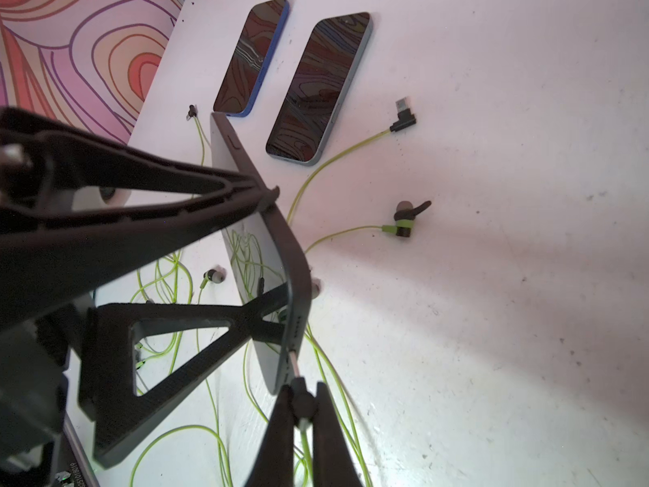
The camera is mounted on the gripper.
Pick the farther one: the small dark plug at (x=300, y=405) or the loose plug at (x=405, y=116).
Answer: loose plug
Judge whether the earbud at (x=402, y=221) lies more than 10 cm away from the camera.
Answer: yes
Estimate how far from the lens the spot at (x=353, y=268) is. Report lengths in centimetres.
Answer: 22.1
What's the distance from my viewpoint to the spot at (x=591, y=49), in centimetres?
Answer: 18.4
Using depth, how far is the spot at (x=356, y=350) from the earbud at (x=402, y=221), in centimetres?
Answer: 9.4
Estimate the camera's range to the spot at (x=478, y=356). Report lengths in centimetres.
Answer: 17.1
